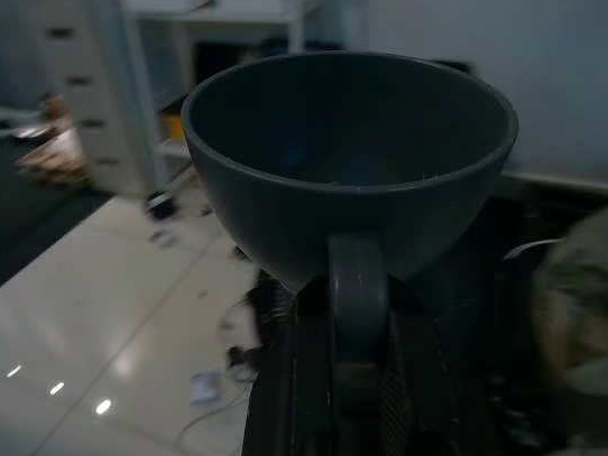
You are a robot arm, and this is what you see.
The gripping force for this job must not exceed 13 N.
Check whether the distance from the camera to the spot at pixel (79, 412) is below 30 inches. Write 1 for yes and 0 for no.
0
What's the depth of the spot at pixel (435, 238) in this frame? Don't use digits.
four inches
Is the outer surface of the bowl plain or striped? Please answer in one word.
Plain
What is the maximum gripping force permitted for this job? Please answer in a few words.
13 N
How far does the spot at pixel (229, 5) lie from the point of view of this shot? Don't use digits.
forty-five inches
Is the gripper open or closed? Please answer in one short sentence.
The gripper is closed on the rim of the bowl.
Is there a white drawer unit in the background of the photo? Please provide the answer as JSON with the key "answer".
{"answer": "yes"}
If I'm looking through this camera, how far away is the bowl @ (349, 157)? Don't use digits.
seven inches
